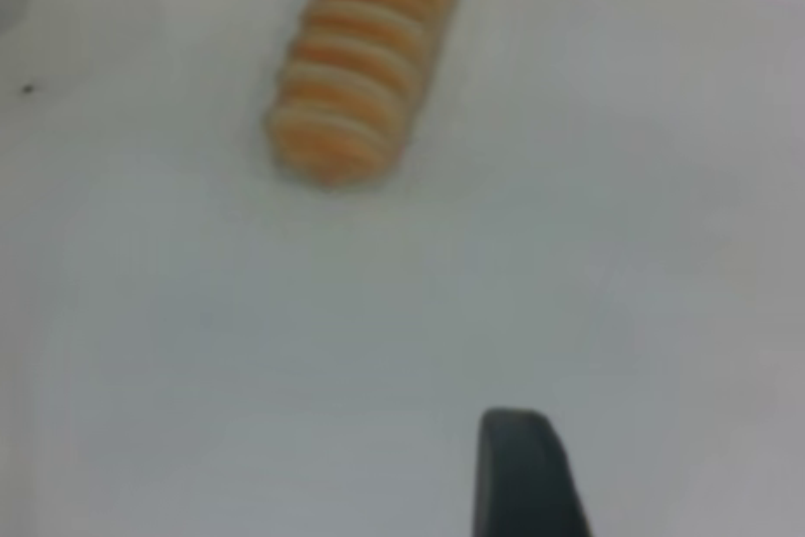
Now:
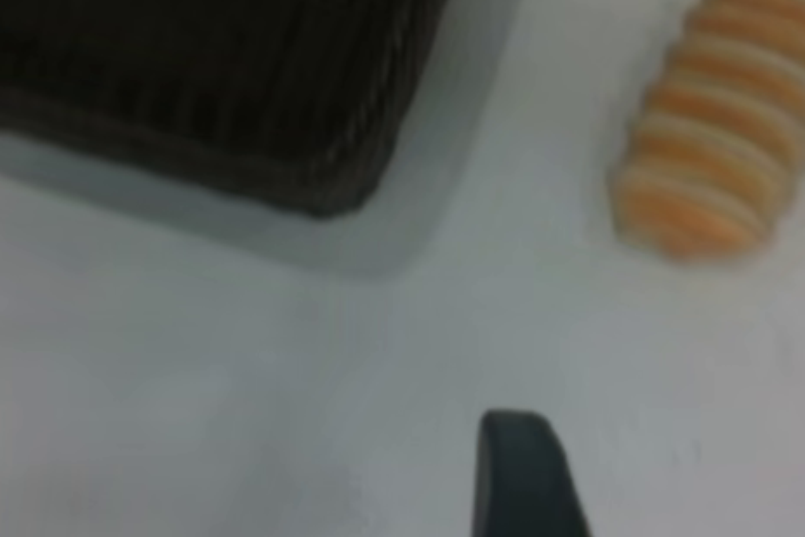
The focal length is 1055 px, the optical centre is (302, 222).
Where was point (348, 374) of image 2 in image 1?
[47, 323]
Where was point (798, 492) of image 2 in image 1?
[437, 365]
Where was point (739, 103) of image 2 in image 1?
[361, 49]
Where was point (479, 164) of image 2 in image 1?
[154, 124]
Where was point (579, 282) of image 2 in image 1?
[250, 217]
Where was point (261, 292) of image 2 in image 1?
out of view
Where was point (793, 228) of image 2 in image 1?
[416, 155]
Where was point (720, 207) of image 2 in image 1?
[354, 134]
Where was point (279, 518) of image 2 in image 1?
out of view
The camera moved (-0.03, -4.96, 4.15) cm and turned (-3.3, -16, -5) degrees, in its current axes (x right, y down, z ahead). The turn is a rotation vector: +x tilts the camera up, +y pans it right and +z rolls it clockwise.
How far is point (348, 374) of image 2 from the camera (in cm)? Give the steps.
Match in image 1: (47, 323)
Lens distortion: small
With the camera's turn undone = (47, 323) rotated by (3.3, 16, 5) degrees = (342, 250)
Shift in y = 250 − 374 = -124 px
Pixels from centre = 250 − 222 = 28 px
Depth = (focal length × move down − pixels from centre × move ahead) ÷ shift = (1055 × (-4.96) − 28 × 4.15) ÷ (-124) = (-5232.8 − 116.2) ÷ (-124) = -5349 ÷ (-124) = 43.1 cm
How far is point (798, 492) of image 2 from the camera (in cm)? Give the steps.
Match in image 1: (437, 365)
Lens distortion: small
With the camera's turn undone = (437, 365) rotated by (3.3, 16, 5) degrees = (742, 337)
Shift in y = 337 − 492 = -155 px
Pixels from centre = 337 − 222 = 115 px
Depth = (focal length × move down − pixels from centre × move ahead) ÷ shift = (1055 × (-4.96) − 115 × 4.15) ÷ (-155) = (-5232.8 − 477.25) ÷ (-155) = -5710.05 ÷ (-155) = 36.8 cm
